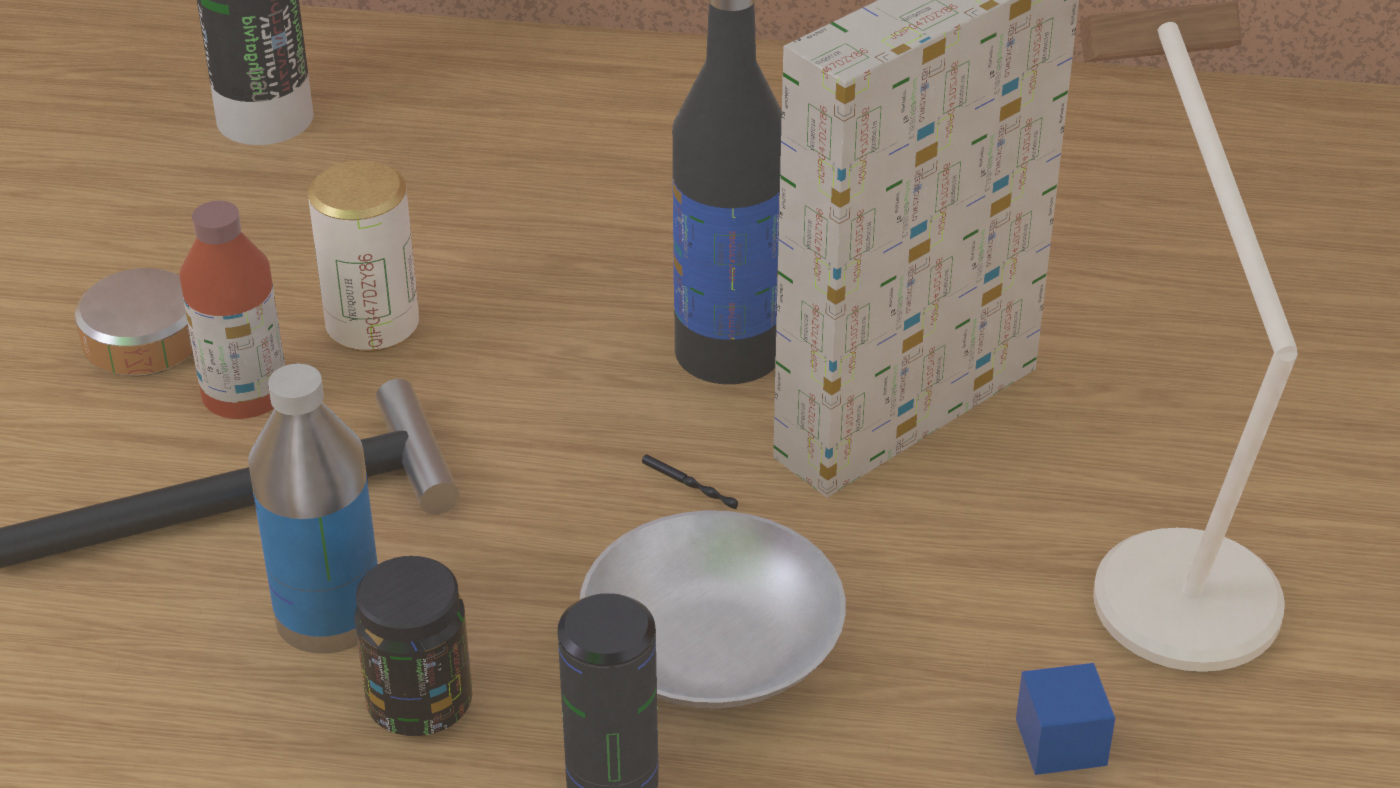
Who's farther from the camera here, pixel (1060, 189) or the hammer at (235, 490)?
pixel (1060, 189)
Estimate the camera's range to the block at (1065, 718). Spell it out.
one hundred thirty-six centimetres
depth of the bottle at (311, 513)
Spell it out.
one hundred thirty-eight centimetres
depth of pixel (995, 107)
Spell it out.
one hundred forty-seven centimetres
